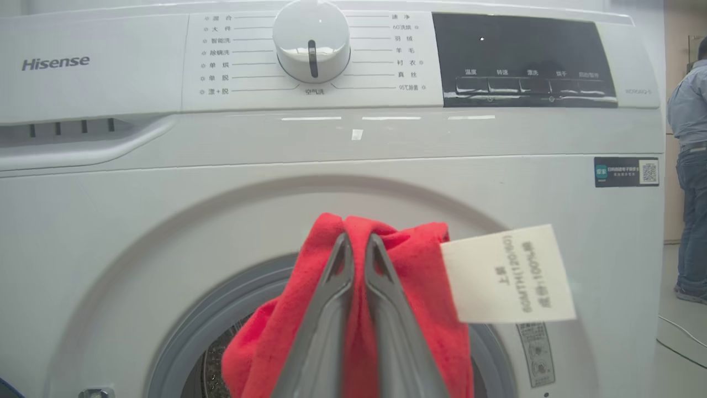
Relative to the camera, point <583, 325> sits at a depth of 22 cm.
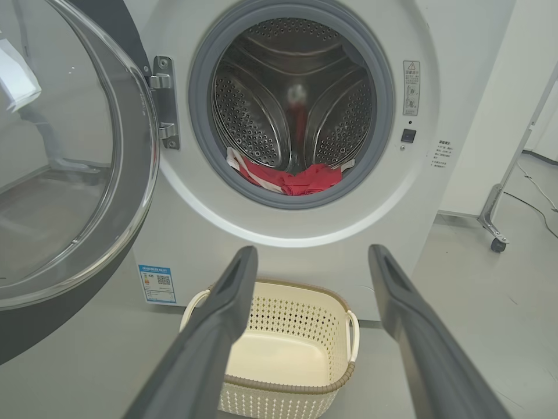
Relative to the camera, point <163, 31> sits at a depth of 44 cm.
